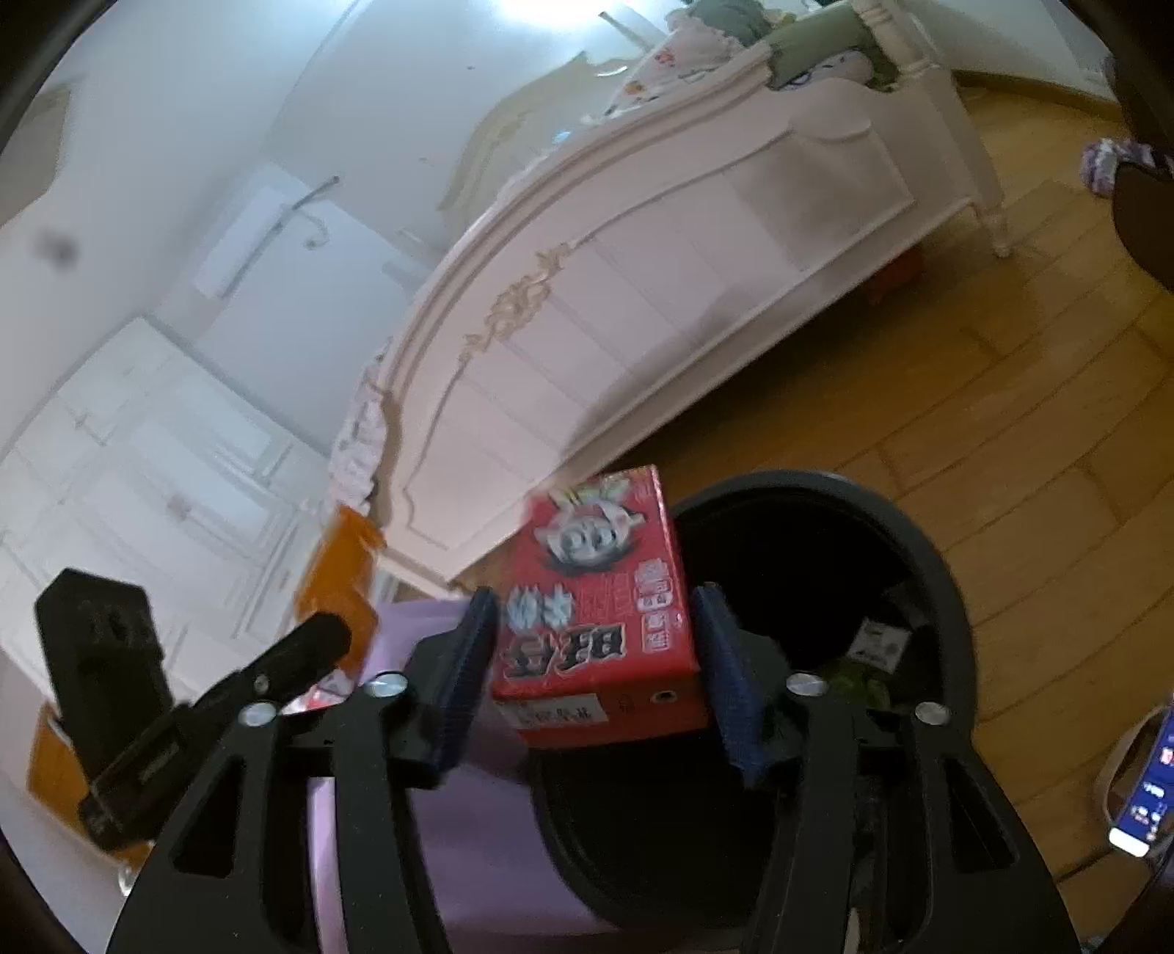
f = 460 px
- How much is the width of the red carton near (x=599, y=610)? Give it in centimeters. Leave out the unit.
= 4.8
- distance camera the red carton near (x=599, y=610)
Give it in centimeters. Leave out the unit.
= 11.4
